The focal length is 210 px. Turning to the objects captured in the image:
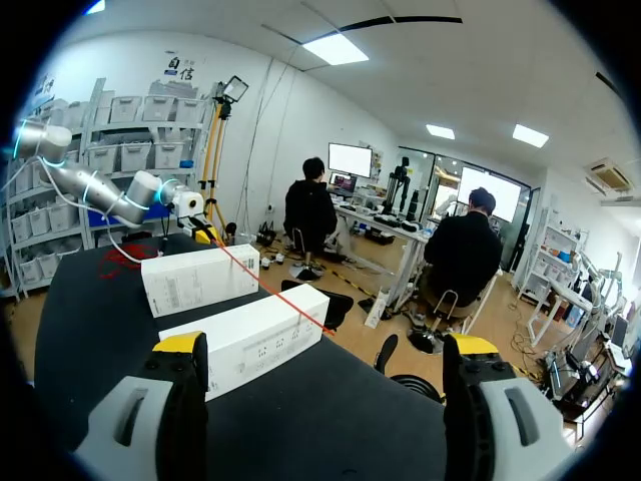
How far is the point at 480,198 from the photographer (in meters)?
1.018

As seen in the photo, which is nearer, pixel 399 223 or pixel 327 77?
pixel 399 223

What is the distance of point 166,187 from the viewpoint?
1.651ft

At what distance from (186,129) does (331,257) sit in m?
2.268

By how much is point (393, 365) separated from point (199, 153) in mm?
2321

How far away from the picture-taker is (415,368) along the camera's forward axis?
1.228m

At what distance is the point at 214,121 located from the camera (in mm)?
1425

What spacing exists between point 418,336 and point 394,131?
531.7 cm

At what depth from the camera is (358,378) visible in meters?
0.323

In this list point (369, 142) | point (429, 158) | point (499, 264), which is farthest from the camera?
point (429, 158)

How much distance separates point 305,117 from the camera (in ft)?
9.400

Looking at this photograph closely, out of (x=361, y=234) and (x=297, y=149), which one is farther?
(x=361, y=234)

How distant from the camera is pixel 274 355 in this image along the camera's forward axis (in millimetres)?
298

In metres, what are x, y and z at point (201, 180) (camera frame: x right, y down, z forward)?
(-1.108, -0.575, 1.589)

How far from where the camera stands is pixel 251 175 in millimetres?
2594

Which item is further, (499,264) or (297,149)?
(297,149)

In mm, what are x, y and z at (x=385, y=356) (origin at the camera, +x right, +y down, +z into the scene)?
(193, 361, 601)

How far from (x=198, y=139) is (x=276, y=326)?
7.176 feet

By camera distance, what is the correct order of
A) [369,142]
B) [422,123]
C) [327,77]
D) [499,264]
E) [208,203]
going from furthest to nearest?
[369,142] > [422,123] > [327,77] > [208,203] > [499,264]

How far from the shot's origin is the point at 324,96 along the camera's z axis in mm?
2918

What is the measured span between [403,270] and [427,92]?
8.502 feet

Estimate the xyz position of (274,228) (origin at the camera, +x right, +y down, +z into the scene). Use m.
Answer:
(-0.806, -0.258, 3.268)

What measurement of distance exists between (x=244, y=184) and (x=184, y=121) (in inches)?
51.42
